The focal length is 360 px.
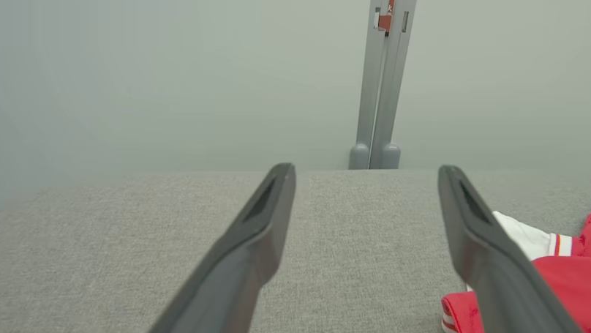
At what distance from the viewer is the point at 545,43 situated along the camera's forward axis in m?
0.601

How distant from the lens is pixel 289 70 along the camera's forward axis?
641mm

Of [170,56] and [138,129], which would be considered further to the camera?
[138,129]

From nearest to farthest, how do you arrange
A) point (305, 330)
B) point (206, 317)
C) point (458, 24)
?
point (206, 317), point (305, 330), point (458, 24)

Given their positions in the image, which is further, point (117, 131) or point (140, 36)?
point (117, 131)

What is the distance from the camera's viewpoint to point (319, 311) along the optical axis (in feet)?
0.824

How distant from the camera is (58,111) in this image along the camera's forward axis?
2.253 ft

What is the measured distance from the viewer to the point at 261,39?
0.615 m

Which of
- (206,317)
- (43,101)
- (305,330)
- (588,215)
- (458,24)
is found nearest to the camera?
(206,317)

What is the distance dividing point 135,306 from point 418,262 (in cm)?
21.0

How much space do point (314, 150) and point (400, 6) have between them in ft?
1.026

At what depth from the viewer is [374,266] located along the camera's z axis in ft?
0.927

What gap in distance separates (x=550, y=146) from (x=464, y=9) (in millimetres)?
392

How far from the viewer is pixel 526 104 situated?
2.185ft

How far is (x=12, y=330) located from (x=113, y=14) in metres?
0.496

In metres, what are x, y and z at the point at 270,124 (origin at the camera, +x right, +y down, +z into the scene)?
(-0.046, -0.081, 0.698)

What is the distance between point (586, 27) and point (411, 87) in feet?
1.164

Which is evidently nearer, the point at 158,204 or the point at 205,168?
the point at 158,204

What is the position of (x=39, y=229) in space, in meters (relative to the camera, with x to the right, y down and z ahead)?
(-0.220, 0.055, 0.344)

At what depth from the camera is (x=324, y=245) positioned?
0.997ft

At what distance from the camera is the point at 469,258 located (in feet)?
0.247

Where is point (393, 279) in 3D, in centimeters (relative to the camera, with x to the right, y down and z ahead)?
(7.6, 8.8, 27.0)

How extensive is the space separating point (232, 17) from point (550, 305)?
62.1 cm
